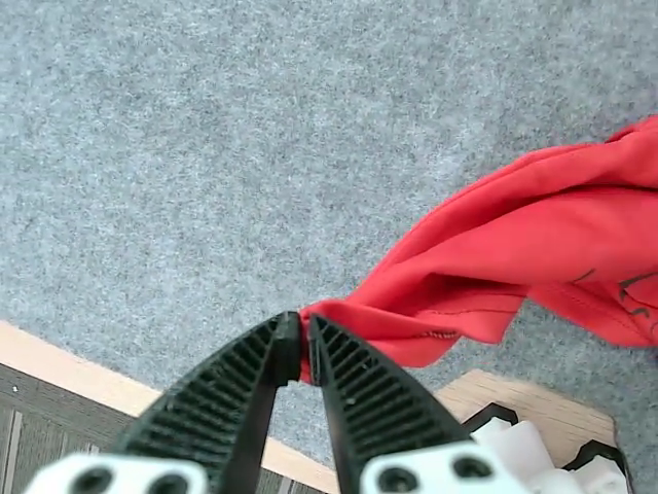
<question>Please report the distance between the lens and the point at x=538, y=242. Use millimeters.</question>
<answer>Approx. 175 mm.</answer>
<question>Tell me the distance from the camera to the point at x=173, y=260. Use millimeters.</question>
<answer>Approx. 282 mm.</answer>
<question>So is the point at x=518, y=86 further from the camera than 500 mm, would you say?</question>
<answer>No.</answer>
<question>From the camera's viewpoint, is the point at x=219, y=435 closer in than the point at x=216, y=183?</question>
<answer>Yes.</answer>
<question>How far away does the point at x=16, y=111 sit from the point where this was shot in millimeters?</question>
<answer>Approx. 292 mm.</answer>
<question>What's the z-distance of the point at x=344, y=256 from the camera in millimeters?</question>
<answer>Approx. 258 mm.</answer>
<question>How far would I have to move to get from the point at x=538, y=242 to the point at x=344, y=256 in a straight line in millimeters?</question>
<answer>Approx. 107 mm.</answer>
